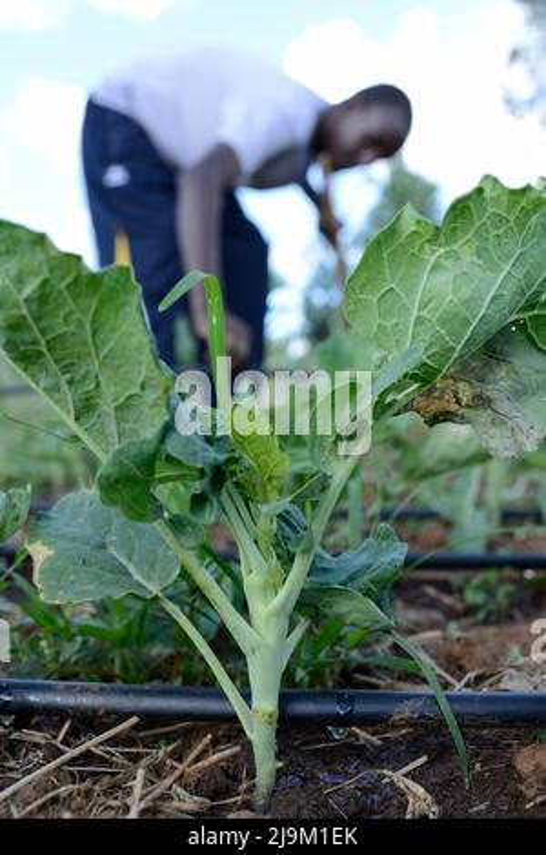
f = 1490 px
When you look at this photo, can you tell me which of the two, the dark blue trousers or the spot at pixel <523, 401>, is positioned farther away from the camera that took it?
[1] the spot at pixel <523, 401> [2] the dark blue trousers
-> 2
How big is the depth gap between the spot at pixel <275, 111> and the spot at pixel <102, 583>?
[1] 0.5 m [2] 1.0 m [3] 0.3 m [4] 1.9 m
-> 4
Find the distance between the white t-shirt seen at <213, 106> and the dark blue trousers seen at <153, 230>.
[1] 0.8 m [2] 0.4 m
-> 2
Along the viewing direction, how far away is the white t-shirt?
[1] 3.6 m [2] 8.1 m [3] 5.4 m
-> 1
Estimate depth: the spot at pixel <257, 119>.
[1] 3.6 m [2] 2.3 m
-> 1
Find the distance between the spot at pixel <275, 111> and the spot at pixel <523, 401>.
[1] 2.1 m [2] 1.3 m
-> 1
